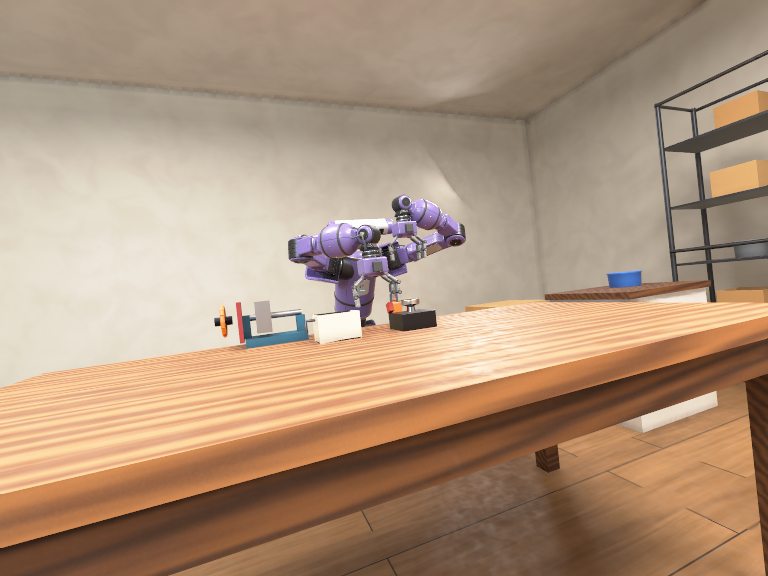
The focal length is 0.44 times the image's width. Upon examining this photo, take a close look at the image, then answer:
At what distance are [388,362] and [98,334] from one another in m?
3.660

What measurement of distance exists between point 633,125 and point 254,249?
4.227m

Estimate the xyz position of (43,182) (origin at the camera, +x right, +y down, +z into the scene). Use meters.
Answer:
(-3.035, -0.940, 3.171)

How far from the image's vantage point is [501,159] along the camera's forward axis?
4.973 m

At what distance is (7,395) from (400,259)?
58.36 inches

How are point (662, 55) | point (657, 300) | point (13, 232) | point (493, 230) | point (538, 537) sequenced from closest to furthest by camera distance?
point (538, 537), point (657, 300), point (13, 232), point (662, 55), point (493, 230)

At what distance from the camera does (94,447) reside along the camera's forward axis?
0.435 m

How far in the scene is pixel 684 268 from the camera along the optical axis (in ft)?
11.354

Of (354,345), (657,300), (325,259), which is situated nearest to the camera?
(354,345)

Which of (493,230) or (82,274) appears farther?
(493,230)

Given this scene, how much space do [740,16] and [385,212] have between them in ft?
11.413

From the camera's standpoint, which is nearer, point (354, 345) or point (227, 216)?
point (354, 345)

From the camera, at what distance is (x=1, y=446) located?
475mm

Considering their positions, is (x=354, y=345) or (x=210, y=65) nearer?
(x=354, y=345)

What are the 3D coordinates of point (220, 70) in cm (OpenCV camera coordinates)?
(-153.7, -204.5, 334.5)

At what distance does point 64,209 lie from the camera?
3217 mm

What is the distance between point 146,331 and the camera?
3.406m

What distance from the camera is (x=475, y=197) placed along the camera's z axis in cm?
479.6

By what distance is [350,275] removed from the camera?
1840 mm

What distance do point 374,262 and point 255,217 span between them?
2.998 meters

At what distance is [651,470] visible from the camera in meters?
1.621

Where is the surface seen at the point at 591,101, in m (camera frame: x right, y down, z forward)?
(2.436, -2.190, 4.177)

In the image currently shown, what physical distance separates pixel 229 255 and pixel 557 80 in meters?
4.213
